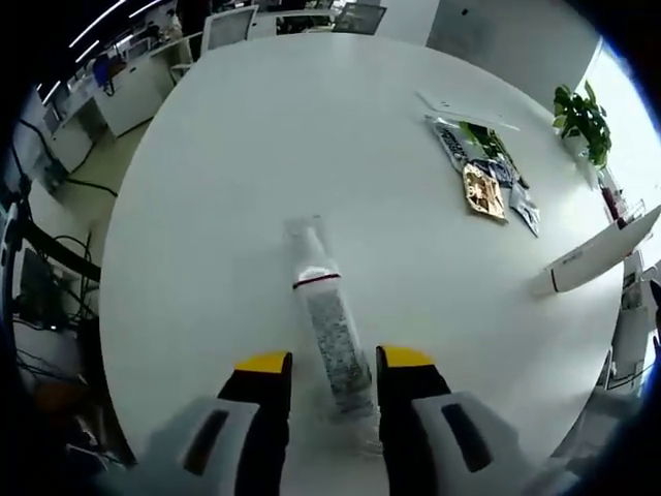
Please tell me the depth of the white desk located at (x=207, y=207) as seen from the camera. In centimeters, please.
around 16.2 cm
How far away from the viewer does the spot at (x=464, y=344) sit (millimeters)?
around 133 mm
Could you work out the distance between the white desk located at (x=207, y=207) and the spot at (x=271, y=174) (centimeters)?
around 6.3 cm
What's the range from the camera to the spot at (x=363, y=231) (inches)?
around 6.4 in
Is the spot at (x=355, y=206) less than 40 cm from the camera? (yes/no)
yes
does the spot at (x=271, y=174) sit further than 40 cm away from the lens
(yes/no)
no
